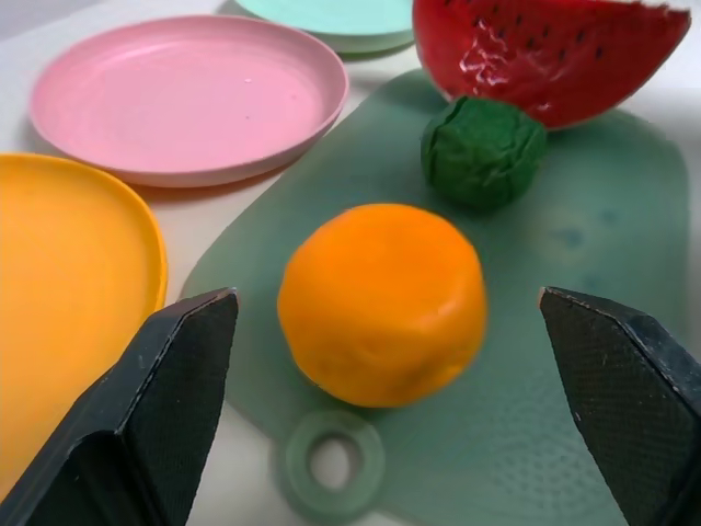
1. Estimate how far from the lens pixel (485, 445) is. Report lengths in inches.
6.2 in
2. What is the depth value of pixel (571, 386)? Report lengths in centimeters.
8.9 cm
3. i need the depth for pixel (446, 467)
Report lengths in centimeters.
15.2 cm
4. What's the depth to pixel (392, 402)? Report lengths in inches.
5.5 in
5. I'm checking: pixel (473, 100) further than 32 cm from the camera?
No
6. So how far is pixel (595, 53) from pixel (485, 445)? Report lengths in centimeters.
22.5 cm
